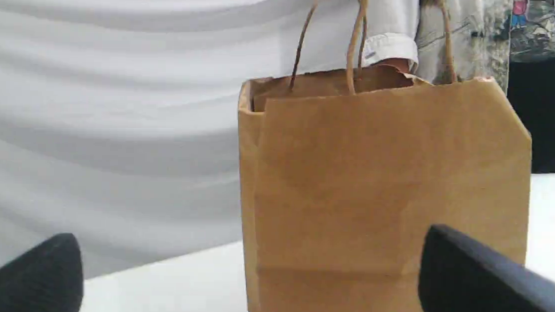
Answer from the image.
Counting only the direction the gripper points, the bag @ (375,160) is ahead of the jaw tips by 169 mm.
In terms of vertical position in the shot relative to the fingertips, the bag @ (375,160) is further up.
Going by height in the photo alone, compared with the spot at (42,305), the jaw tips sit higher.
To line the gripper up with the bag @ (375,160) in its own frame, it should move 88 mm right and 35 mm down.
